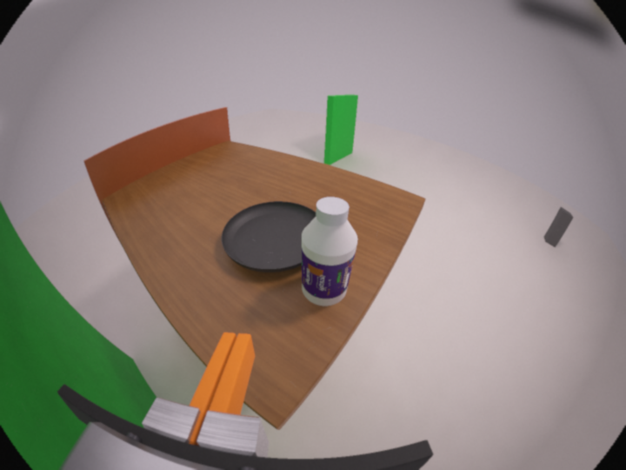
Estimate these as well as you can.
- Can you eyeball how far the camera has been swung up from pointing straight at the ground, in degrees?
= 50
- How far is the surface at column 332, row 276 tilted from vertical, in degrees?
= 0
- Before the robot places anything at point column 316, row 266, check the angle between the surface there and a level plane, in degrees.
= 90
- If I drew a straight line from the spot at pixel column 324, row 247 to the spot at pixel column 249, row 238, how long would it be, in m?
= 0.18
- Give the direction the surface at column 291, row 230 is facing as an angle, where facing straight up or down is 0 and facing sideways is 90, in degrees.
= 0
